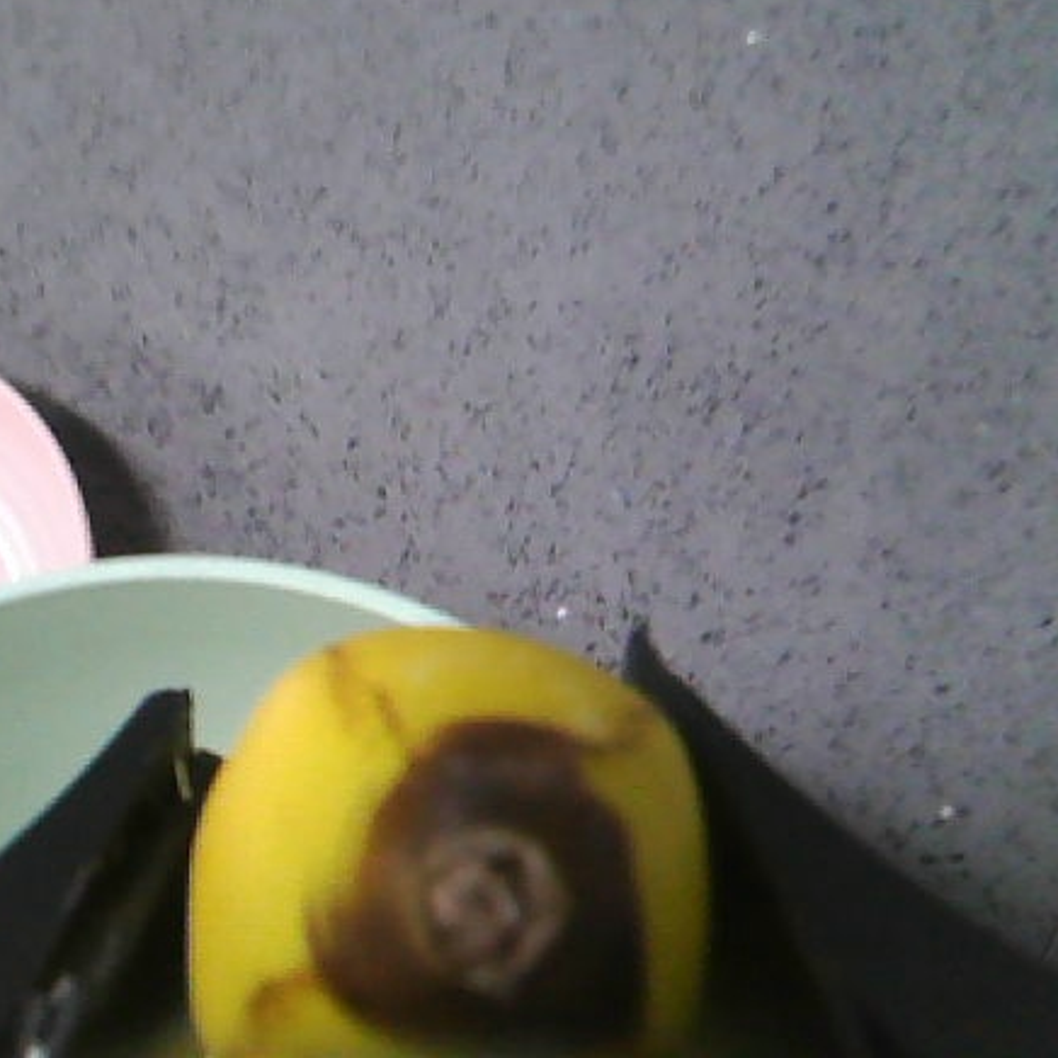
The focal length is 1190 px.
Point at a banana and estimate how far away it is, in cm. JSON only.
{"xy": [452, 845], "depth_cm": 7.1}
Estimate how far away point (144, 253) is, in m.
0.34
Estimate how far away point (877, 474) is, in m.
0.26
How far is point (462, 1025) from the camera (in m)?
0.07
